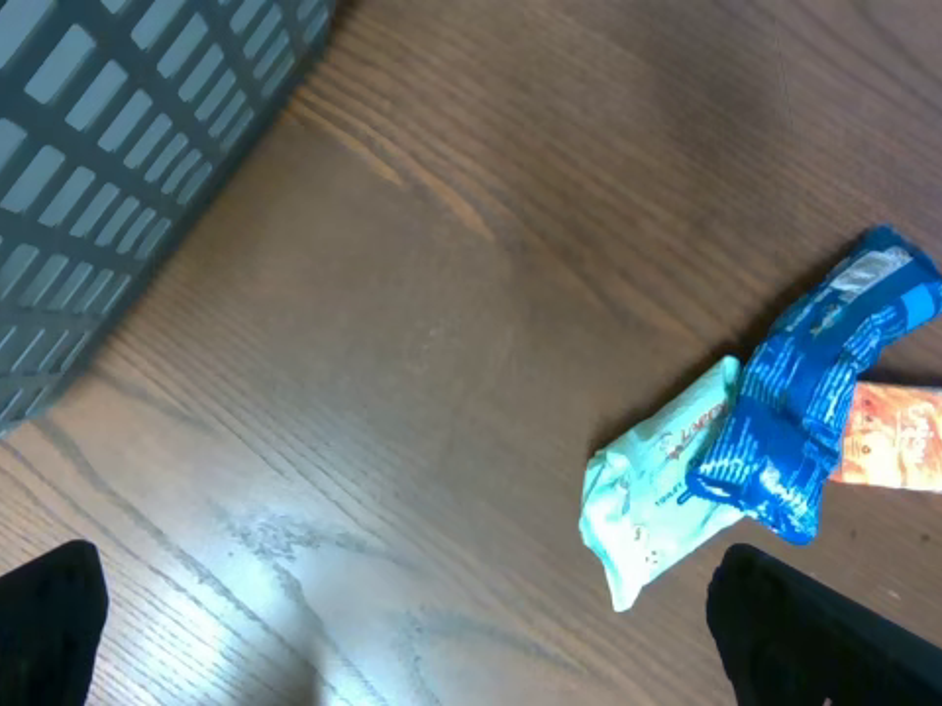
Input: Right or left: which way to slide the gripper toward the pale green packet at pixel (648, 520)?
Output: right
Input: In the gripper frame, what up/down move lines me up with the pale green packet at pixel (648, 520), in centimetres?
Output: down 14.7
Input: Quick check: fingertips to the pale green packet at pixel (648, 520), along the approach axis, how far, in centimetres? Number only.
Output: 18.4
